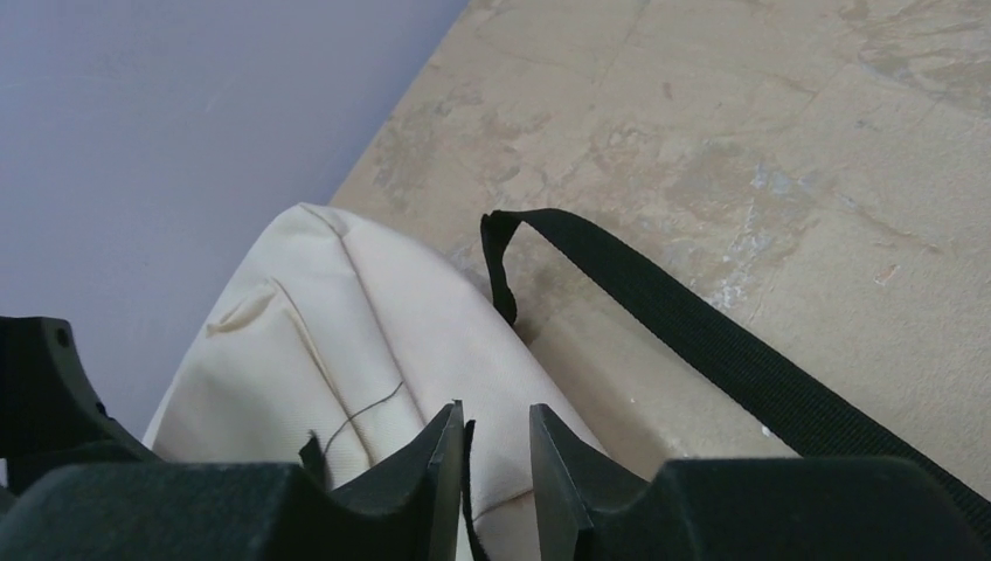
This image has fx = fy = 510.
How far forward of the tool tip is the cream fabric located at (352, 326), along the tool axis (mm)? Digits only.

69

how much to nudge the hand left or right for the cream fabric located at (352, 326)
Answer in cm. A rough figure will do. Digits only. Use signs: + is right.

-6

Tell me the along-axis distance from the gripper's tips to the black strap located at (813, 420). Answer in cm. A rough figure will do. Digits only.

2

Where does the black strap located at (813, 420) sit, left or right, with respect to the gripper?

right

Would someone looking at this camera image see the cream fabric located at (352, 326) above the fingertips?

yes

